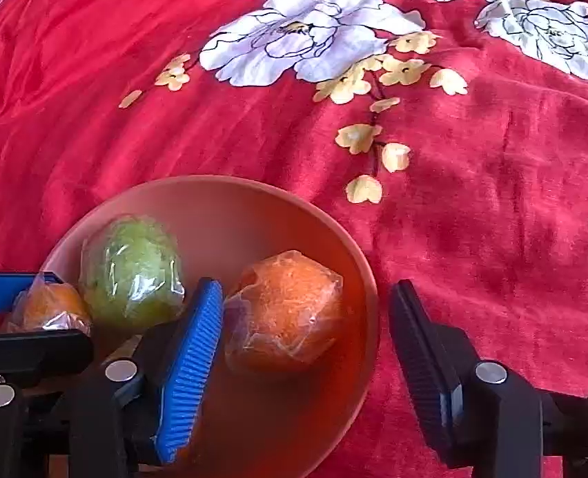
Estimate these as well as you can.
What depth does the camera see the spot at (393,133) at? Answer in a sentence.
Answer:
The spot at (393,133) lies at roughly 18.9 centimeters from the camera.
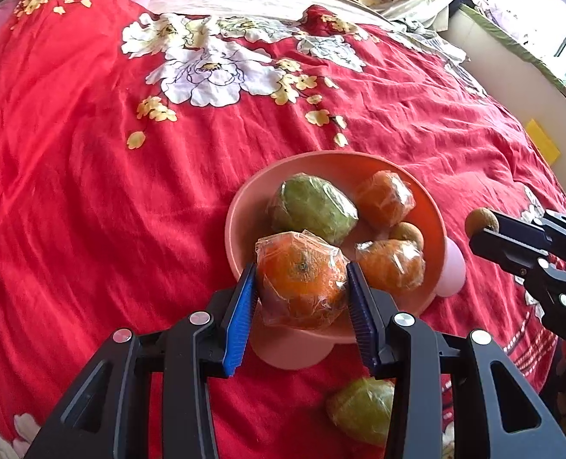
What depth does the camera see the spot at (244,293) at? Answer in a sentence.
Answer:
The spot at (244,293) lies at roughly 10.0 centimeters from the camera.
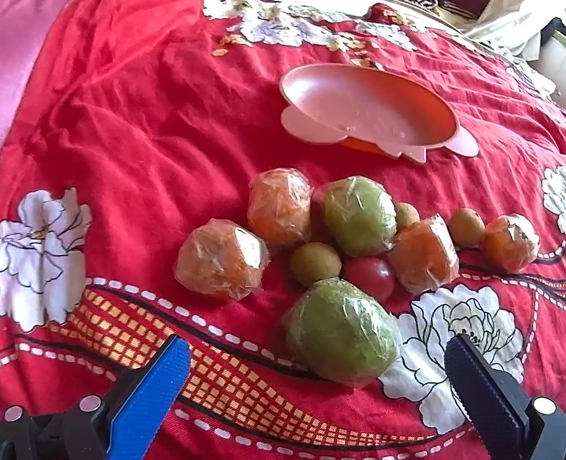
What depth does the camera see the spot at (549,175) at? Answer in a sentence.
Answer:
The spot at (549,175) lies at roughly 24.0 centimeters from the camera.
